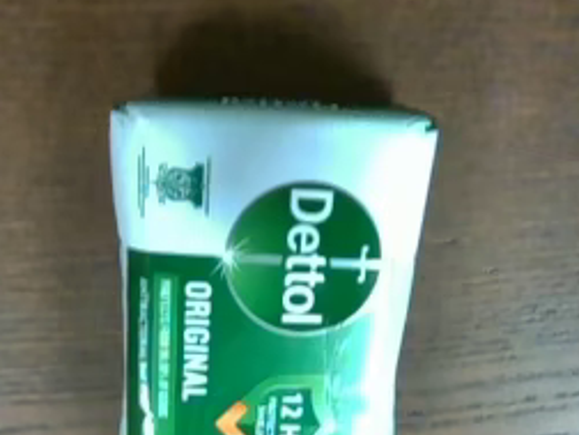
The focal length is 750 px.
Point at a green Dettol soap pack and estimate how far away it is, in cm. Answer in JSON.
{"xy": [269, 189], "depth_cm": 12.7}
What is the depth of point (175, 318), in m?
0.133
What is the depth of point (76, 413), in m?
0.174
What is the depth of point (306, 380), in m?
0.139
